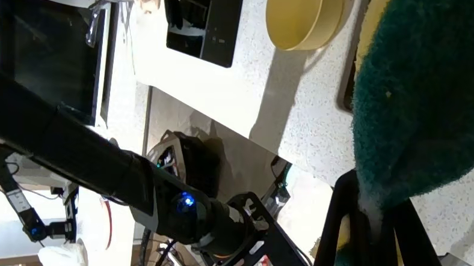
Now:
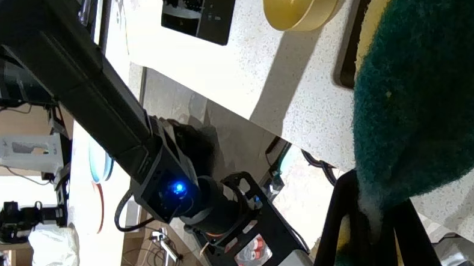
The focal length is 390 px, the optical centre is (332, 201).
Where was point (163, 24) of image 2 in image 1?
[168, 45]
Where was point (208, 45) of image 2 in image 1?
[212, 67]
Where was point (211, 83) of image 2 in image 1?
[216, 103]
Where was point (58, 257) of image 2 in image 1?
out of view
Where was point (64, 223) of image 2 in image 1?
[73, 238]
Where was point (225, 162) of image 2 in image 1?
[232, 173]
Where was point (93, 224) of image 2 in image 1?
[101, 241]
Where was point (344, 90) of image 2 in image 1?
[348, 114]
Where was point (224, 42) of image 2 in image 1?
[228, 64]
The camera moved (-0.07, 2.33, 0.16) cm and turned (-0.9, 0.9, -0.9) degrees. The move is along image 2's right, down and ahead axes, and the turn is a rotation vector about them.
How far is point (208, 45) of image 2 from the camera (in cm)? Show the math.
Match in image 1: (212, 67)
Lens distortion: small
Corrected for the turn = (212, 67) rotated by (0.9, -0.9, 0.9) degrees = (207, 57)
Disparity in y = 57 - 45 = 12 px
Pixels from centre = 57 - 201 = -144 px
Depth = (focal length * move down - pixels from centre * move ahead) / disparity = (390 * 2.33 - (-144) * 0.16) / 12 = (908.7 - (-23.04)) / 12 = 931.74 / 12 = 77.6 cm
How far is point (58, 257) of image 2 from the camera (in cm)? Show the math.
Match in image 1: out of view, so can't triangulate
Depth by eye ≈ 147.8 cm
